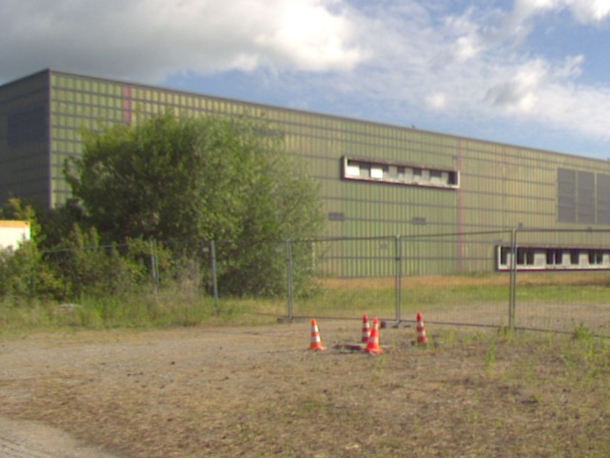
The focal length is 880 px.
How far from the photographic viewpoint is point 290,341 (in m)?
15.3

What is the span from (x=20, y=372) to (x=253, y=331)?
239 inches

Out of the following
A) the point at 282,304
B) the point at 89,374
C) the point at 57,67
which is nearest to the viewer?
the point at 89,374

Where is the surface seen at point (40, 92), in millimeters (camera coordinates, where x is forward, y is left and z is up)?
(43764, 12209, 6185)

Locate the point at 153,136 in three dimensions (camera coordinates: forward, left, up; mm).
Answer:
(30796, 4986, 3006)

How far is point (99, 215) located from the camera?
98.2ft

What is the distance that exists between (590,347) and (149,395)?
20.1 feet

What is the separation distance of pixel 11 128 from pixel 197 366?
120 feet

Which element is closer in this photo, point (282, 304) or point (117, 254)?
point (282, 304)

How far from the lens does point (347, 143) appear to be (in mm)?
54805

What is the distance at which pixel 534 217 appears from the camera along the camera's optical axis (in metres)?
66.9

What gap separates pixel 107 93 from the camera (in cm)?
4504

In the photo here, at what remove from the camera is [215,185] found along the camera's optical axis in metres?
29.4

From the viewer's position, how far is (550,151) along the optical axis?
68.6m

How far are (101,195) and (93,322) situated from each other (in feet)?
35.7

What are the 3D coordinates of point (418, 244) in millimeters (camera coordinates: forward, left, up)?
(58532, -7714, -1026)

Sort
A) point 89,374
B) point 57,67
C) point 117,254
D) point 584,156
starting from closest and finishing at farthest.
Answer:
point 89,374
point 117,254
point 57,67
point 584,156

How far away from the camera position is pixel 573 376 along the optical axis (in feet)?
30.0

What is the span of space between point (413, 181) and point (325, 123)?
8.19 metres

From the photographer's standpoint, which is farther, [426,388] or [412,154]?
[412,154]

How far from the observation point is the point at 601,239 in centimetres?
7330

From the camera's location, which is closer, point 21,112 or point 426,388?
point 426,388

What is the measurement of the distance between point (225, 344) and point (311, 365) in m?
3.74
